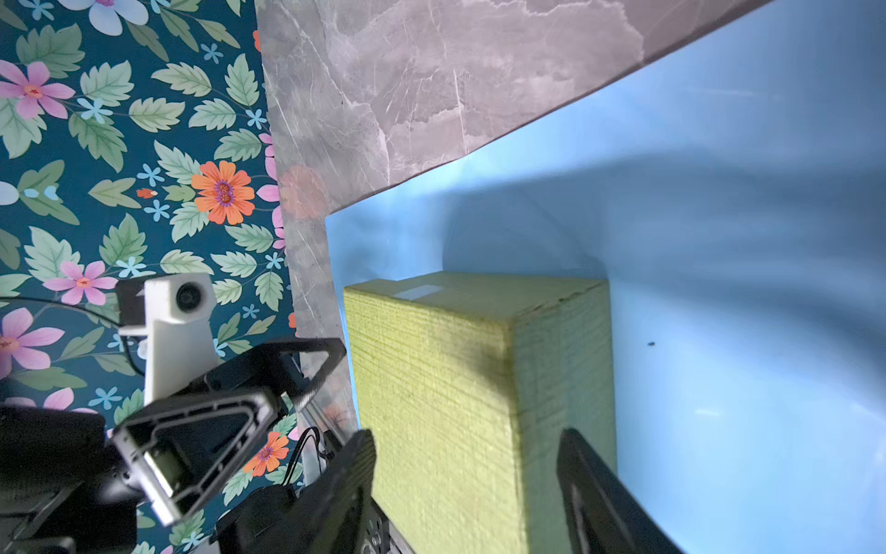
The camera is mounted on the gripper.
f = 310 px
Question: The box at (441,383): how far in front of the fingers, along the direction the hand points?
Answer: Around 2.7 cm

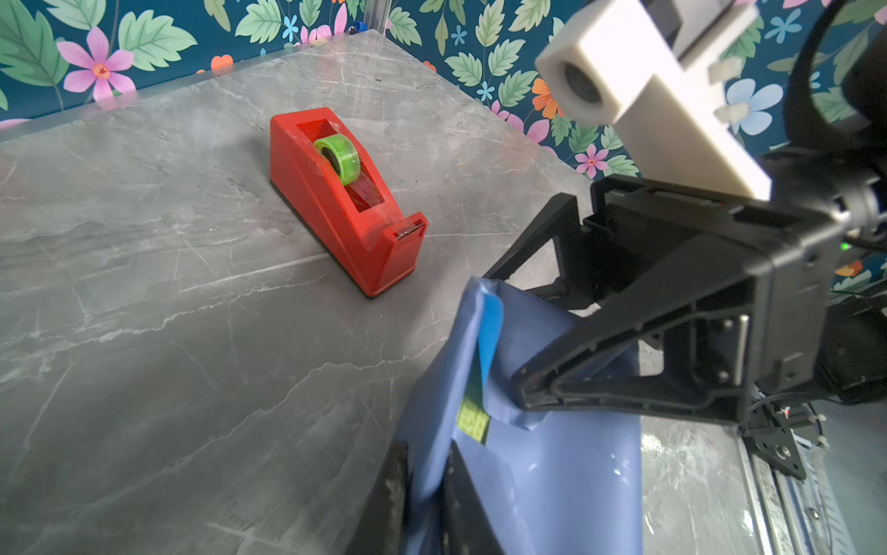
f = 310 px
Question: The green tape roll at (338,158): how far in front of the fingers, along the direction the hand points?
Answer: Around 19.9 cm

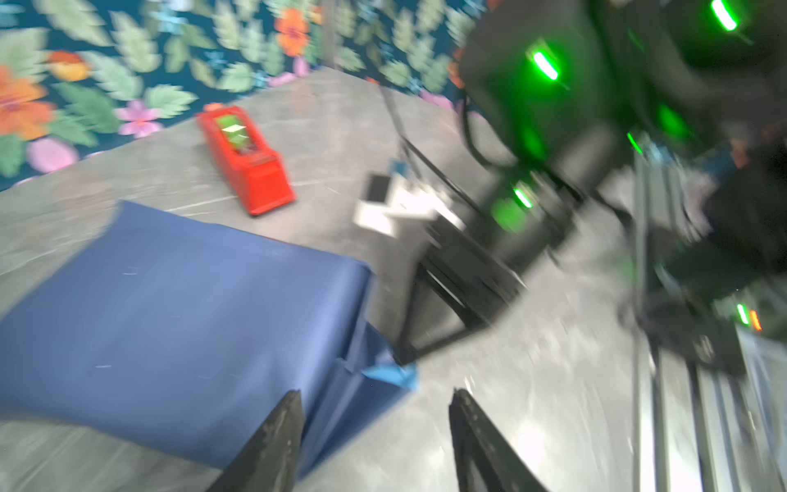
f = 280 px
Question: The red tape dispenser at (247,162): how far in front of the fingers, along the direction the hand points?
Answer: Around 25.5 cm

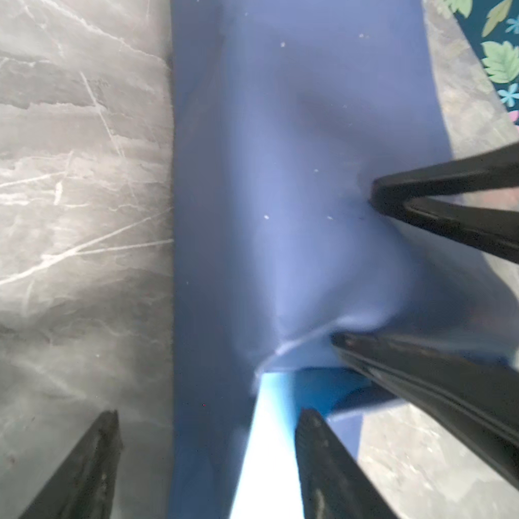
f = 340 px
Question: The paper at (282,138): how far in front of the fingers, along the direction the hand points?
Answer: Around 6.9 cm

